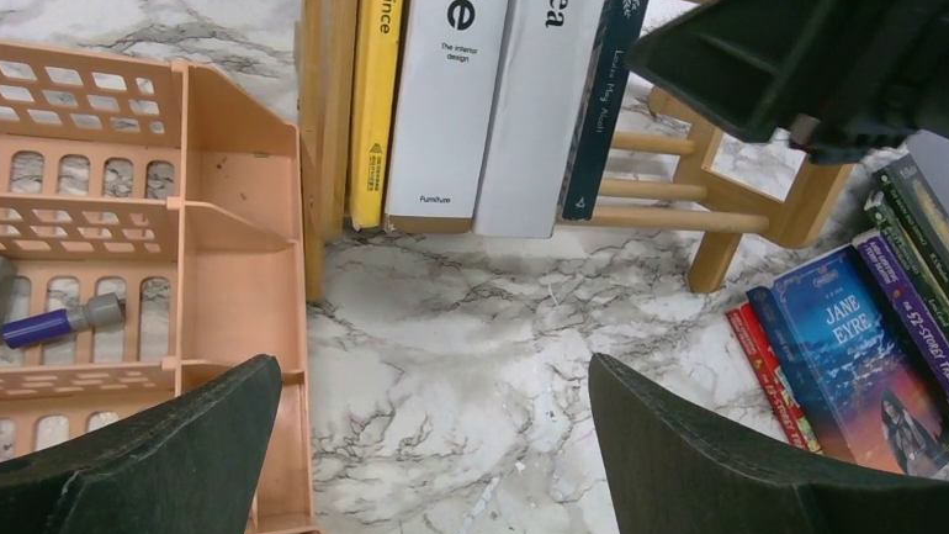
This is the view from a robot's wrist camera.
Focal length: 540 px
<question>To slide the thin yellow book at (371,107) toward the blue marker at (53,323), which way should I push it, right or left, from the camera's view?</question>
<answer>left</answer>
<question>If someone crossed the blue marker at (53,323) over to the gripper's opposite side, would it move left or right as seen by the camera?</question>
<answer>right</answer>
